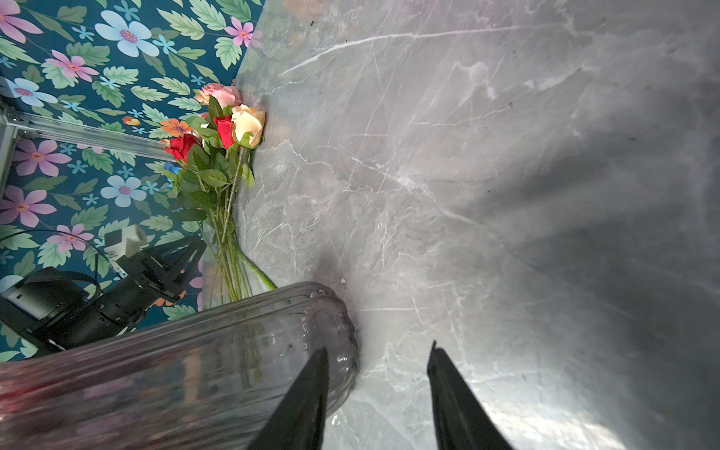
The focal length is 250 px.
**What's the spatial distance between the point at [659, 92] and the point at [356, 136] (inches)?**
Best guess: 7.1 in.

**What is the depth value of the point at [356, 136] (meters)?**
Estimated at 0.225 m.

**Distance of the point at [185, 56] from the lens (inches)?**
Depth: 20.6 in.

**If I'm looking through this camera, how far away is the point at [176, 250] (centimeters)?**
Somewhere near 42.9 cm.

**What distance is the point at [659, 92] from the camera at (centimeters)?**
Depth: 9.3 cm.

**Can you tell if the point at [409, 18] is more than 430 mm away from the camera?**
No

